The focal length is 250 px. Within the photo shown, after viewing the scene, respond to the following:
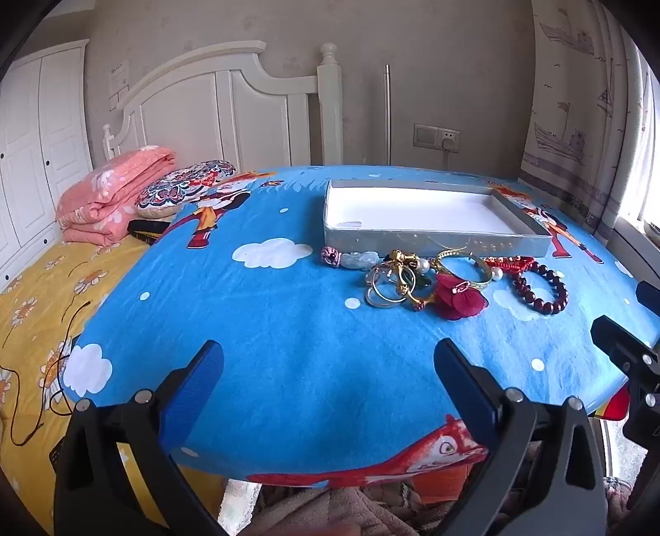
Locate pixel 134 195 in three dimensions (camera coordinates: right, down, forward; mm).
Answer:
(-794, -312, 781)

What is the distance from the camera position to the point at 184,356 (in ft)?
0.527

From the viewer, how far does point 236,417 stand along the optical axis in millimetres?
127

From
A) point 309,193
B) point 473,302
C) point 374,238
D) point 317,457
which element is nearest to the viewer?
point 317,457

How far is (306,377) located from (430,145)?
0.911 metres

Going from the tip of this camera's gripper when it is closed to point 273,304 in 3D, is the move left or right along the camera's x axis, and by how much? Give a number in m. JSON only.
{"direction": "left", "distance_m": 0.046}

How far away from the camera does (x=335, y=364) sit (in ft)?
0.517

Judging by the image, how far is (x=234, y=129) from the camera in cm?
87.1

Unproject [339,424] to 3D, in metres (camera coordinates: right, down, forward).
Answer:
(0.006, 0.086, 0.124)

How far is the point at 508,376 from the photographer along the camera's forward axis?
0.133 metres

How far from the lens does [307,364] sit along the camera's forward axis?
159 millimetres

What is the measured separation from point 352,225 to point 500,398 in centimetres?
26.1

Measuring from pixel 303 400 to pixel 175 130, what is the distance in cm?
129.0

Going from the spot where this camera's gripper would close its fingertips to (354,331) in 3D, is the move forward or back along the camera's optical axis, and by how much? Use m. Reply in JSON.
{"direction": "forward", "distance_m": 0.049}

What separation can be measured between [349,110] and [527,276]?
2.732 ft

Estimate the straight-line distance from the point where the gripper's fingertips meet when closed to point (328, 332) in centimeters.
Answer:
5.0

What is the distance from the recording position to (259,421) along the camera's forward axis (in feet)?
0.411

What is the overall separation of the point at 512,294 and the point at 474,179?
44.3 cm

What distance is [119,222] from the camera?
2.333 feet

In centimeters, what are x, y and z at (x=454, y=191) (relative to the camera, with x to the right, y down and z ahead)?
(20.6, -13.1, 36.7)

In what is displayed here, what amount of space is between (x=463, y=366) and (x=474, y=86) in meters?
0.986

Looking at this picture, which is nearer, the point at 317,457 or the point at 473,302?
the point at 317,457

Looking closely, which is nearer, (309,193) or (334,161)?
(309,193)

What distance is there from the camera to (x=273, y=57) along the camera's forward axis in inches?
27.74

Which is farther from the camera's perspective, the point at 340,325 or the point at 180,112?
the point at 180,112

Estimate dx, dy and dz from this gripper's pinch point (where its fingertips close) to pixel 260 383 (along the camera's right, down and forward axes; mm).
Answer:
(-43, 36, 16)

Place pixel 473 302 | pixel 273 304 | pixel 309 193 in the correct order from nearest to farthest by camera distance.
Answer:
1. pixel 473 302
2. pixel 273 304
3. pixel 309 193
